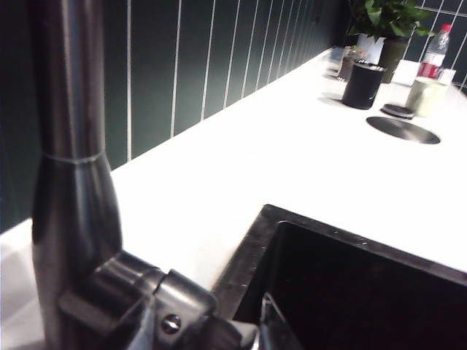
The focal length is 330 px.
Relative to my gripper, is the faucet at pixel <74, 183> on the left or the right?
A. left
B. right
A

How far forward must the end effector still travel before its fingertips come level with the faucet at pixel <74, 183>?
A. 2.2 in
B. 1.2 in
A

